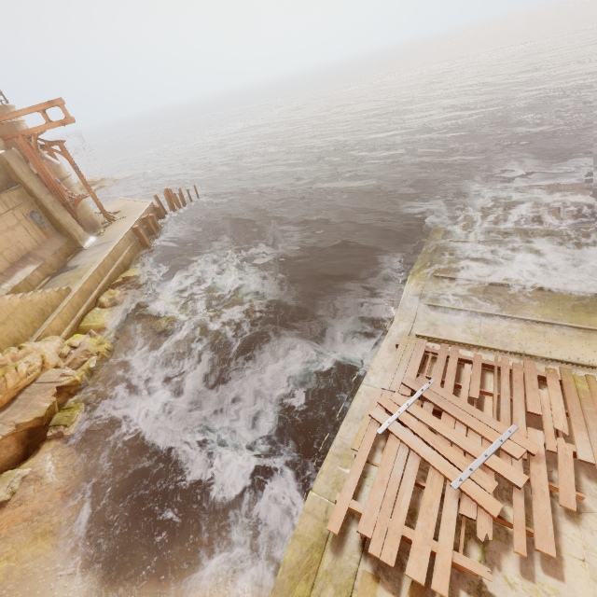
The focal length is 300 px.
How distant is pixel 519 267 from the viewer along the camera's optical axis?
10.3 meters

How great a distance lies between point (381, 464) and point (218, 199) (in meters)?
26.5

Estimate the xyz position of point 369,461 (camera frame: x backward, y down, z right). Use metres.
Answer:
(-5.57, 3.04, 1.33)

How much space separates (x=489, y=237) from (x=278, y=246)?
10.3 metres

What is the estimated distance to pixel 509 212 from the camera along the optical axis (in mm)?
13977

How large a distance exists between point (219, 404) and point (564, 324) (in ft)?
32.4

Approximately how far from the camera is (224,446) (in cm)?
811

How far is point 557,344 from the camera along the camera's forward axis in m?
7.47

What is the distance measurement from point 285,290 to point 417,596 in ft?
34.5

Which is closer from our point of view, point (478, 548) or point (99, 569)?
point (478, 548)

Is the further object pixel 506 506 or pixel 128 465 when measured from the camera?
pixel 128 465

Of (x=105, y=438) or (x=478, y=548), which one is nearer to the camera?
(x=478, y=548)

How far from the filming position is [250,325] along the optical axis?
11.5 m

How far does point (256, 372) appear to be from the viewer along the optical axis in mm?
9891

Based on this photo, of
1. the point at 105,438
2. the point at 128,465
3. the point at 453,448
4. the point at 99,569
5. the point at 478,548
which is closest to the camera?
the point at 478,548

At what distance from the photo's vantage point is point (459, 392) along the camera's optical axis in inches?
269

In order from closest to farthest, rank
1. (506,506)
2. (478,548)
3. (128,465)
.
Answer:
1. (478,548)
2. (506,506)
3. (128,465)

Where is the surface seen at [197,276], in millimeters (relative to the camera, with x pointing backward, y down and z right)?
(-15664, -1150, -5311)

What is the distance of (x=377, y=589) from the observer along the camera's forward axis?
4.12m

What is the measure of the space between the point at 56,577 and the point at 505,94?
5113 centimetres

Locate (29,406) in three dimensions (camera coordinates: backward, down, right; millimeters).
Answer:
(-8734, 3153, -7875)

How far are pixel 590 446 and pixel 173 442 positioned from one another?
9.37 meters

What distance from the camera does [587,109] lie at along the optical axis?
24.6m
